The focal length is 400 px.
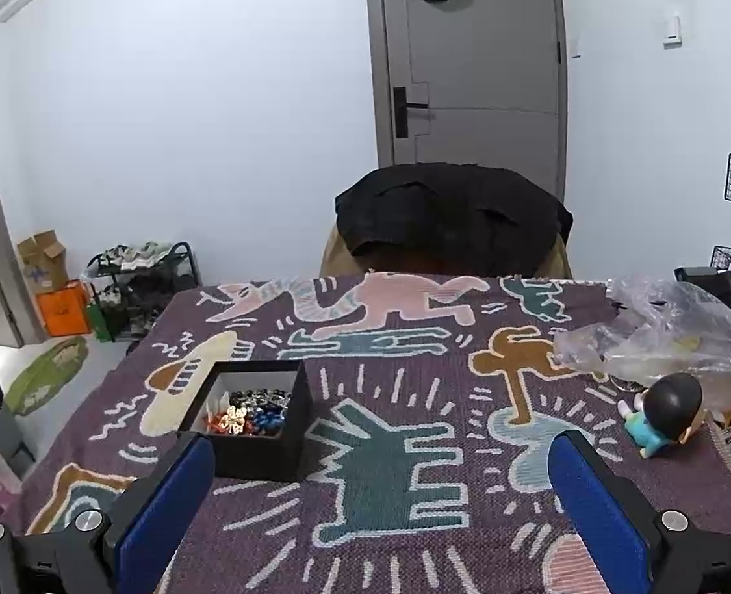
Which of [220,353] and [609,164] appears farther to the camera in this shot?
[609,164]

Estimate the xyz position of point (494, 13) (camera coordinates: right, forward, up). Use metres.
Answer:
(0.552, 1.391, 1.273)

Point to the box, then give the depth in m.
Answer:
(261, 449), 0.316 m

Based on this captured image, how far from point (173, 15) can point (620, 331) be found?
217.7 centimetres

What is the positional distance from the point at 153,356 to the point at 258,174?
4.826 feet

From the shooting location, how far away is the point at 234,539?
0.278 metres

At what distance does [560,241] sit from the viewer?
765 millimetres

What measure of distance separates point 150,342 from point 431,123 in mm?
1519

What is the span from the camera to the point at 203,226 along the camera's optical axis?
6.432ft

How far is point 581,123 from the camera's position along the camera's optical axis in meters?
1.426

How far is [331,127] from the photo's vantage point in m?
1.711

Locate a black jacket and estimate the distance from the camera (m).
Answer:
[453, 221], 0.808 m

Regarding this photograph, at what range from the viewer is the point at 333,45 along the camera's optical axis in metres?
1.534

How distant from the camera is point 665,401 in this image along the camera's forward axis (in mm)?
275

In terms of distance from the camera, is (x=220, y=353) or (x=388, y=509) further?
(x=220, y=353)

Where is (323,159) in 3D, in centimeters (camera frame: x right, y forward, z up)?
(-19.9, 178.4, 64.0)

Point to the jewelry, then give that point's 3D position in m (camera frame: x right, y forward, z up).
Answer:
[248,411], at (-0.116, 0.371, -0.111)

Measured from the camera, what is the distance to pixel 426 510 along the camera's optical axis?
0.297m

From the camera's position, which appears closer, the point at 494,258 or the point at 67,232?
the point at 494,258

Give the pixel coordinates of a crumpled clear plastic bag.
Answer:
(667, 345)

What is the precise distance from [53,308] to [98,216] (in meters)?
0.772
